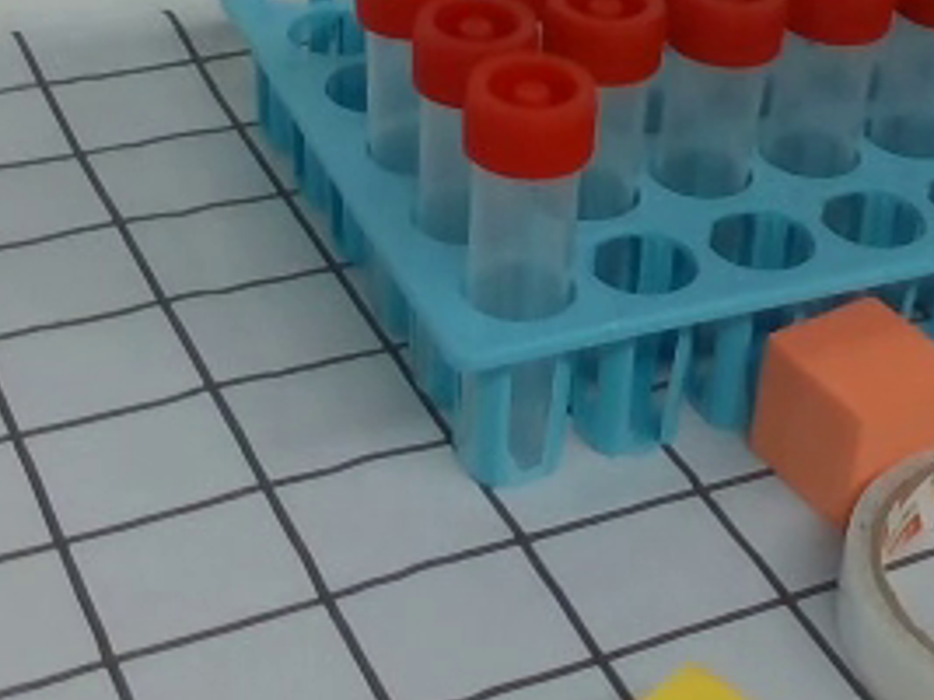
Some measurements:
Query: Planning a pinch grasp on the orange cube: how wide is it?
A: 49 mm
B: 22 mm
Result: A
